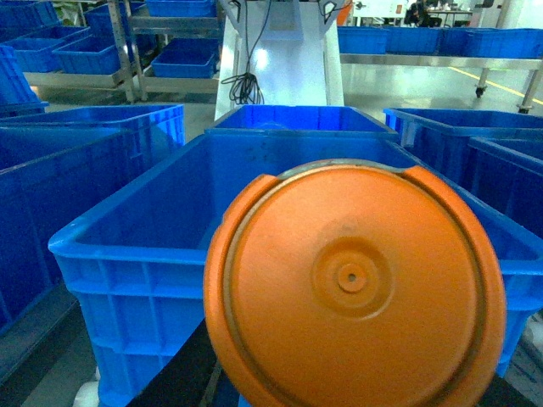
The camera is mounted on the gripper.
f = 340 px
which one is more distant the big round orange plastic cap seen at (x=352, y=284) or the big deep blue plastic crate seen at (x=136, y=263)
the big deep blue plastic crate
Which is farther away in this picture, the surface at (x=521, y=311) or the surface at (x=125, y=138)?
the surface at (x=125, y=138)
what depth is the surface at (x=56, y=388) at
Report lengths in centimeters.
~31.6 centimeters
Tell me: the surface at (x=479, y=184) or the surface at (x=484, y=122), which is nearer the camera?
the surface at (x=479, y=184)
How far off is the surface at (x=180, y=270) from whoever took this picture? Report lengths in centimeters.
~20.6 centimeters
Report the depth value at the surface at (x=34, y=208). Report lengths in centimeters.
~39.5 centimeters
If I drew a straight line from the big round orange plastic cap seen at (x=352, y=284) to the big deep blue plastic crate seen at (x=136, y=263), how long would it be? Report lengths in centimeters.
~17.4 centimeters
